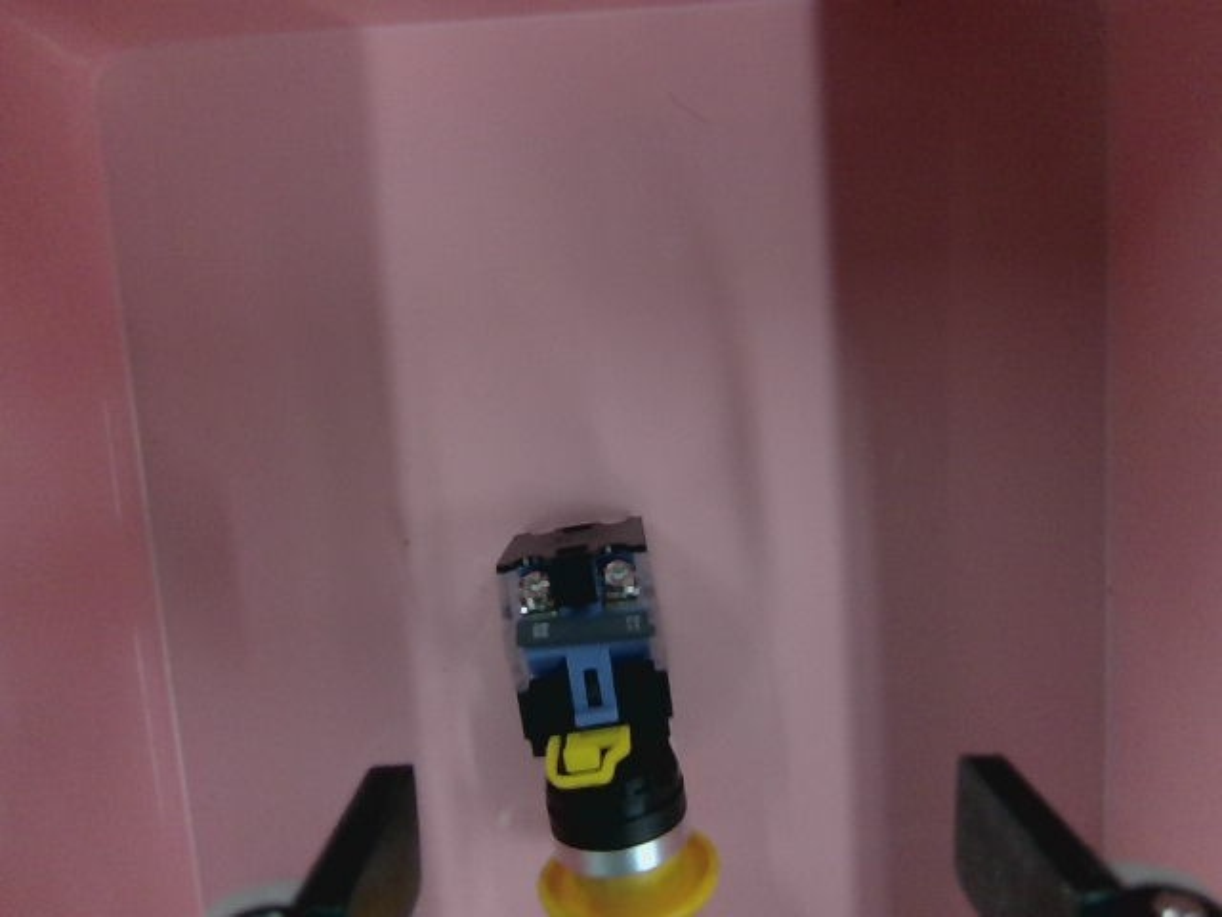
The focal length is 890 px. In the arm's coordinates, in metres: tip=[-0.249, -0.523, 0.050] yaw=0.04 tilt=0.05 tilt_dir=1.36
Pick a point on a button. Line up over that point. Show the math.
Button: at (583, 726)
Where the gripper would land: (676, 754)
Gap right in the image ≈ -0.018 m
Gap up in the image ≈ 0.009 m
Image right, in the arm's axes = (cos(yaw), sin(yaw)) = (cos(0.04), sin(0.04)) = (0.999, 0.040)
Image up, in the arm's axes = (-sin(yaw), cos(yaw)) = (-0.040, 0.999)
Move = gap right × image right + gap up × image up = -0.018 × (0.999, 0.040) + 0.009 × (-0.040, 0.999) = (-0.018, 0.008) m
Target = tip + move = (-0.249, -0.523) + (-0.018, 0.008) = (-0.267, -0.515) m
Length of the move = √((-0.018)² + 0.008²) = 0.01970 m
Lined up before moving (within 0.02 m)? 0.01970 < 0.02, so yes
